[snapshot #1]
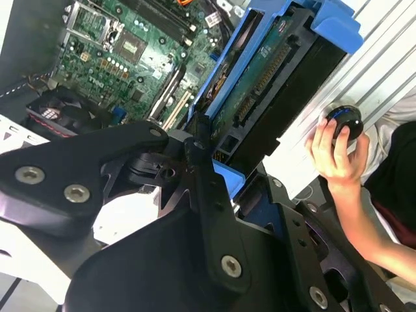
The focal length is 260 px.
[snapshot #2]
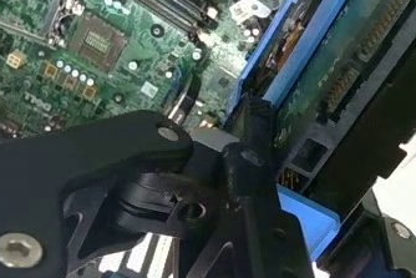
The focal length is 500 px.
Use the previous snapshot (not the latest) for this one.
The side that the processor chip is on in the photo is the left.
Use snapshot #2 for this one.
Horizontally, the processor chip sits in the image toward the left.
